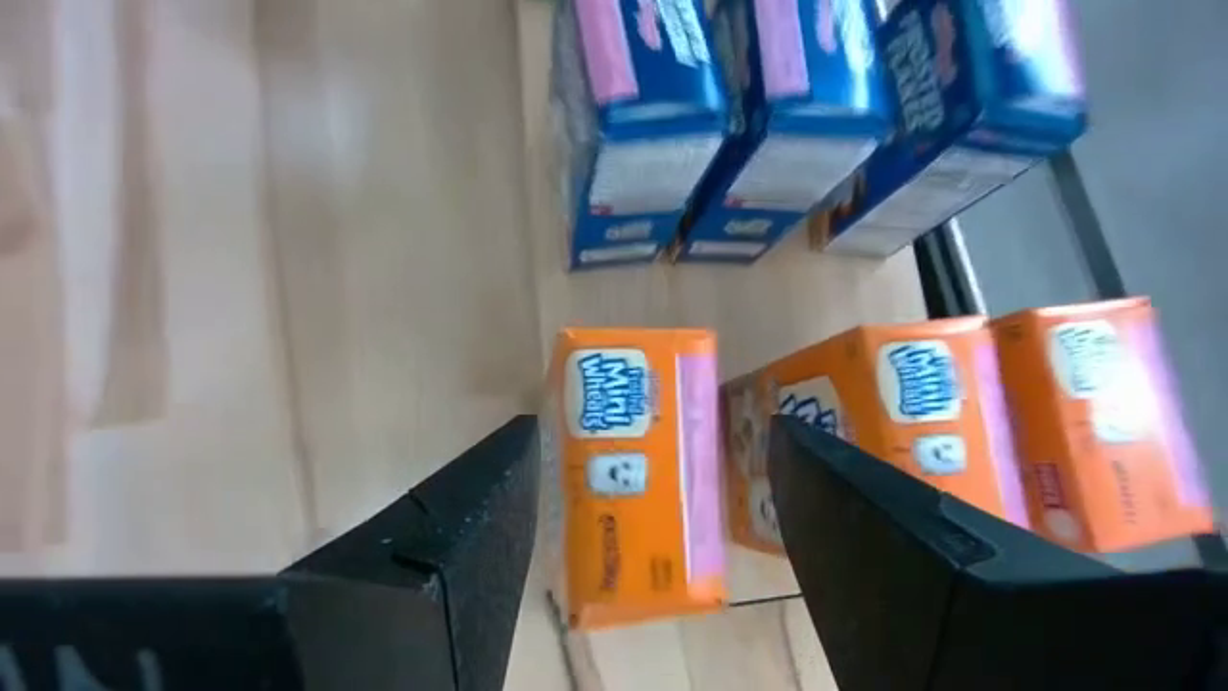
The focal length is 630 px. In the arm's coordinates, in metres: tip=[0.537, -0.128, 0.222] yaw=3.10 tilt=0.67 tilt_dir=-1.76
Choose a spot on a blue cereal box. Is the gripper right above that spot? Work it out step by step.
Blue cereal box: pixel (637, 93)
Going straight down, the gripper lands at: (631, 473)
Offset right in the image ~ 0.001 m
Offset up in the image ~ 0.105 m
Image right, in the arm's axes = (cos(yaw), sin(yaw)) = (cos(3.10), sin(3.10)) = (-0.999, 0.042)
Image up, in the arm's axes = (-sin(yaw), cos(yaw)) = (-0.042, -0.999)
Move = offset right * image right + offset up * image up = 0.001 * (-0.999, 0.042) + 0.105 * (-0.042, -0.999) = (-0.005, -0.105) m
Goal = tip + move = (0.537, -0.128) + (-0.005, -0.105) = (0.532, -0.233) m
Distance to move = sqrt((-0.005)**2 + (-0.105)**2) = 0.105 m
Lined up (within 0.02 m)? 0.105 >= 0.02, so no
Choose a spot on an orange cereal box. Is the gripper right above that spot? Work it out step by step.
Orange cereal box: pixel (893, 384)
Going straight down, the gripper lands at: (631, 473)
Offset right in the image ~ 0.073 m
Offset up in the image ~ 0.025 m
Image right, in the arm's axes = (cos(yaw), sin(yaw)) = (cos(3.10), sin(3.10)) = (-0.999, 0.042)
Image up, in the arm's axes = (-sin(yaw), cos(yaw)) = (-0.042, -0.999)
Move = offset right * image right + offset up * image up = 0.073 * (-0.999, 0.042) + 0.025 * (-0.042, -0.999) = (-0.074, -0.022) m
Goal = tip + move = (0.537, -0.128) + (-0.074, -0.022) = (0.463, -0.150) m
Distance to move = sqrt((-0.074)**2 + (-0.022)**2) = 0.077 m
Lined up (within 0.02 m)? 0.077 >= 0.02, so no
